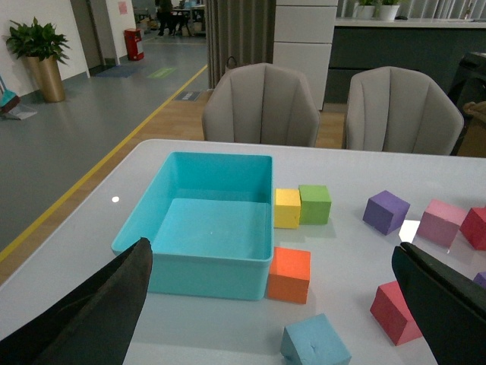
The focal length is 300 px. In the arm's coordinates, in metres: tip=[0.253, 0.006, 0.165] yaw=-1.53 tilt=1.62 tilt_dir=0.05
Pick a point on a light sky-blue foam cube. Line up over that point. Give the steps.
Light sky-blue foam cube: at (316, 343)
Spot straight below the gripper: below the image
Gap right in the image ≈ 0.085 m
Gap up in the image ≈ 0.157 m
Image right, in the arm's axes = (cos(yaw), sin(yaw)) = (cos(-1.53), sin(-1.53)) = (0.041, -0.999)
Image up, in the arm's axes = (-sin(yaw), cos(yaw)) = (0.999, 0.041)
Move = gap right × image right + gap up × image up = 0.085 × (0.041, -0.999) + 0.157 × (0.999, 0.041) = (0.160, -0.078) m
Goal = tip + move = (0.253, 0.006) + (0.160, -0.078) = (0.413, -0.072) m
Length of the move = √(0.160² + (-0.078)²) = 0.178 m
Lined up already (within 0.02 m)? 0.178 ≥ 0.02, so no
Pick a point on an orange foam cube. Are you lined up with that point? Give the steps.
Orange foam cube: at (290, 274)
Spot straight below the gripper: below the image
Gap right in the image ≈ 0.068 m
Gap up in the image ≈ 0.262 m
Image right, in the arm's axes = (cos(yaw), sin(yaw)) = (cos(-1.53), sin(-1.53)) = (0.041, -0.999)
Image up, in the arm's axes = (-sin(yaw), cos(yaw)) = (0.999, 0.041)
Move = gap right × image right + gap up × image up = 0.068 × (0.041, -0.999) + 0.262 × (0.999, 0.041) = (0.265, -0.057) m
Goal = tip + move = (0.253, 0.006) + (0.265, -0.057) = (0.518, -0.051) m
Length of the move = √(0.265² + (-0.057)²) = 0.271 m
Lined up (within 0.02 m)? 0.271 ≥ 0.02, so no
